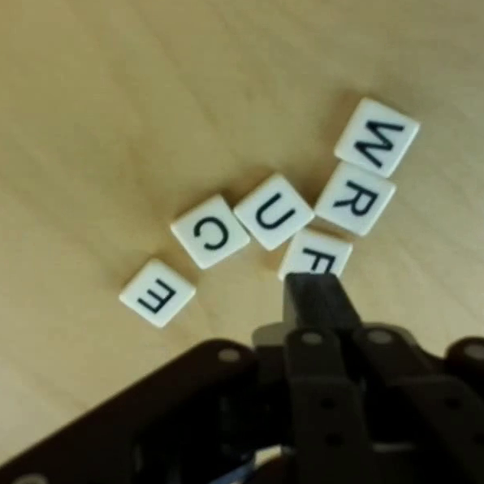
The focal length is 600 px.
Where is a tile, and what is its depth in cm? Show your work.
Location: (274, 213)
Edges: (250, 232), (297, 193)
Apparent size = sqrt((297 - 250)^2 + (232 - 193)^2) = 61 px
Actual size ≈ 1.8 cm
Depth = focal length * actual size / apparent size = 600 * 1.8 / 61 = 17.7 cm
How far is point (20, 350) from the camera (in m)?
0.20
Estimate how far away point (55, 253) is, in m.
0.19
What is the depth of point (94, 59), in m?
0.17
